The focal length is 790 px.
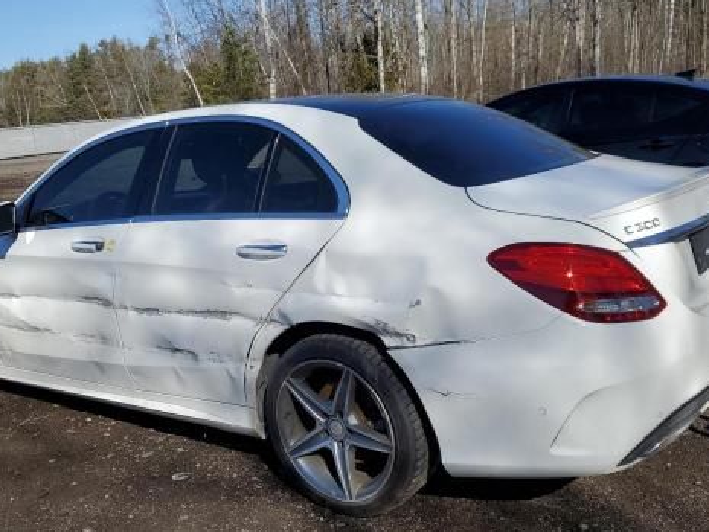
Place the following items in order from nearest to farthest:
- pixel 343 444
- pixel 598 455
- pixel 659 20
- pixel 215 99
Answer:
pixel 598 455 < pixel 343 444 < pixel 215 99 < pixel 659 20

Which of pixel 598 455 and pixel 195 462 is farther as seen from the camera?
pixel 195 462

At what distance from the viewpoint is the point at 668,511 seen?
3.05 meters

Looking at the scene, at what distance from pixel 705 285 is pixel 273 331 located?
63.0 inches

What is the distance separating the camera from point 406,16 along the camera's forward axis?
42.6 meters

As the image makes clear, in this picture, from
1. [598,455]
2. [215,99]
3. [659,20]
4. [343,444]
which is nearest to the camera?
[598,455]

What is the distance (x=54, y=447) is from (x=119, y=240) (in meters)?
1.20

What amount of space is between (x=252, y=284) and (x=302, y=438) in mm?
666

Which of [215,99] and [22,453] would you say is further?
[215,99]

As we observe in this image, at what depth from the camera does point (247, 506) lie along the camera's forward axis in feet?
10.7

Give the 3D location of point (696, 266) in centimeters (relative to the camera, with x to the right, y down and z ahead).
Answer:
(120, 0, 284)

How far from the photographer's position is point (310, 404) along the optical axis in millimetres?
3116

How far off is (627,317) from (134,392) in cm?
232

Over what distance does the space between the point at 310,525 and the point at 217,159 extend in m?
1.65

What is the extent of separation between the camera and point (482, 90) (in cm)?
4365

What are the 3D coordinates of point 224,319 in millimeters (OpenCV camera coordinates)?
(-542, 223, 3274)

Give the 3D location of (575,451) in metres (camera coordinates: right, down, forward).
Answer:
(0.72, 0.61, 2.60)

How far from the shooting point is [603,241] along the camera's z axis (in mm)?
2589

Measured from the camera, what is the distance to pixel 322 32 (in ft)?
110

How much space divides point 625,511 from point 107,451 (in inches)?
96.4

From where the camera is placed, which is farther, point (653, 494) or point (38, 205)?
point (38, 205)

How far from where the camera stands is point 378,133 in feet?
10.6

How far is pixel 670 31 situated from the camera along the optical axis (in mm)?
35870
